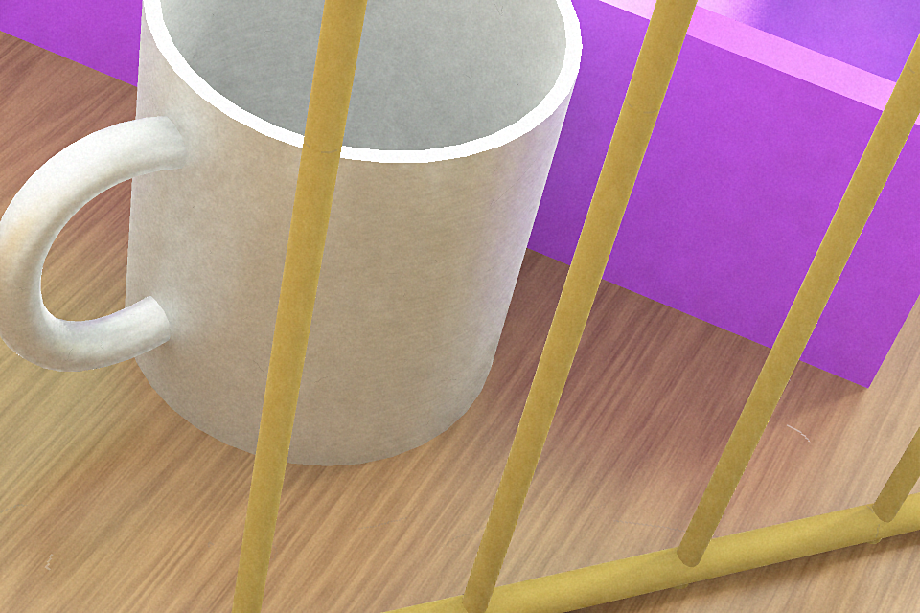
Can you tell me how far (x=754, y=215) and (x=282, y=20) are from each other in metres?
0.112

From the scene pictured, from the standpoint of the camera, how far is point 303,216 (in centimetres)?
24.1

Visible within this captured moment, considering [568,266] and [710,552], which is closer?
[710,552]

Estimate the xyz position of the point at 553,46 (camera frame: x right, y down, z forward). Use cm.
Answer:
(1.8, -5.1, 35.0)

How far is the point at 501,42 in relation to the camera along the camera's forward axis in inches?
14.60

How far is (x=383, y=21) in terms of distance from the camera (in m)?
0.385

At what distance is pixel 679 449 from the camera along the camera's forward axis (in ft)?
1.286

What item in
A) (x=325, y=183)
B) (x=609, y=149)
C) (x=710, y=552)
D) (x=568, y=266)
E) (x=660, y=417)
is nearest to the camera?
(x=325, y=183)

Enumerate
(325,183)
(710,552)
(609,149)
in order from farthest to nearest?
(710,552) > (609,149) > (325,183)

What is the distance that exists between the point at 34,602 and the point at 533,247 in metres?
0.149

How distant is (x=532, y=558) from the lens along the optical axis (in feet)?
1.199

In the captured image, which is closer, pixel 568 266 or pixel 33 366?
pixel 33 366

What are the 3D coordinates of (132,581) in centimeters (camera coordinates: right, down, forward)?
(-6.3, 5.3, 34.5)

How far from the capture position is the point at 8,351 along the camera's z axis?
377 millimetres

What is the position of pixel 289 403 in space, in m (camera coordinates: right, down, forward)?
(-0.026, 0.015, 0.271)

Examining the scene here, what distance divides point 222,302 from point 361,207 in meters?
0.042

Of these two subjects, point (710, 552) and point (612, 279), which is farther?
point (612, 279)

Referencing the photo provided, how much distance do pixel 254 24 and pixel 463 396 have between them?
0.297 feet

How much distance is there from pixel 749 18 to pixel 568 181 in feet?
0.388

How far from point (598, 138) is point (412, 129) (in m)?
0.042

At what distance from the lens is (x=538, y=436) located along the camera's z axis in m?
0.303

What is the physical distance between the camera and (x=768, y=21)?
49.8cm

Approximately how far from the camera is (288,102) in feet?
1.315
